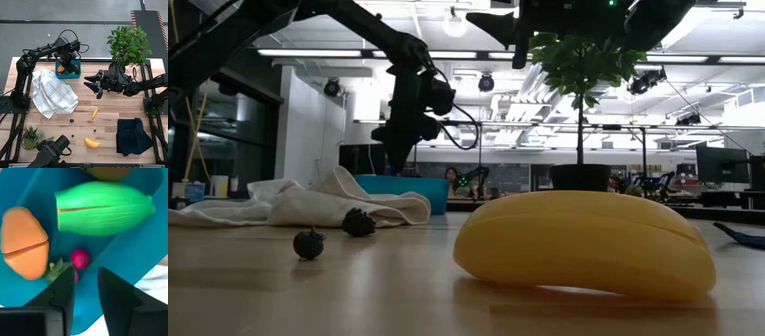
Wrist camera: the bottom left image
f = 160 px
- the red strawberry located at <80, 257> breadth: 2.3 cm
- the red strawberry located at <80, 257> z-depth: 18.4 cm
